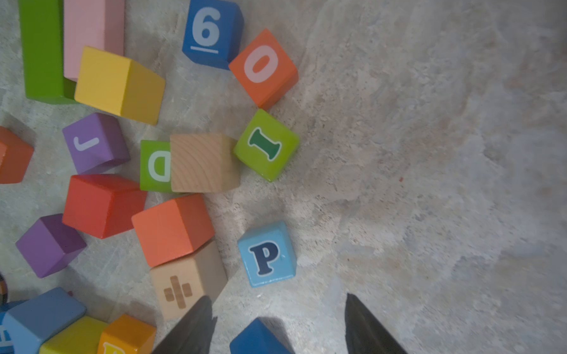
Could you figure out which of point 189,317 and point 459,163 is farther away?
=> point 459,163
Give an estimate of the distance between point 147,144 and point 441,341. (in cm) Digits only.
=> 21.3
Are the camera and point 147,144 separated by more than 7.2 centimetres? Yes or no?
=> Yes.
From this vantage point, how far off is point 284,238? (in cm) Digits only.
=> 12.3
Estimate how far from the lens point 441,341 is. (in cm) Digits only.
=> 13.0
